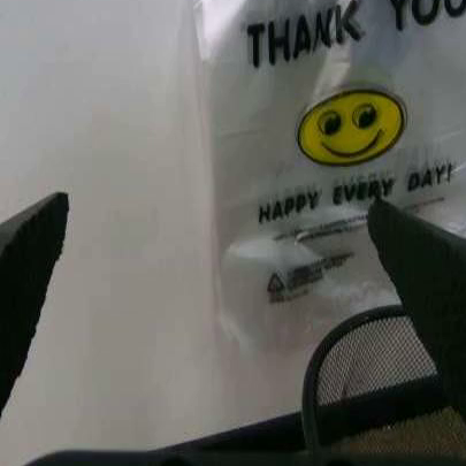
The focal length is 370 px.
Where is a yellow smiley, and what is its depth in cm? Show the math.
Position in the image: (353, 125)
Edge pixels: (299, 127), (403, 127)
Size in the image = 403 - 299 = 104 px
Actual size ≈ 11.2 cm
Depth = focal length * actual size / size in the image = 370 * 11.2 / 104 = 39.8 cm
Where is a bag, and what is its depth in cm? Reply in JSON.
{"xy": [351, 76], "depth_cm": 38.3}
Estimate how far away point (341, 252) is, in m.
0.42
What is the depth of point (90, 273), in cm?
41.9
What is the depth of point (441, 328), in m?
0.09
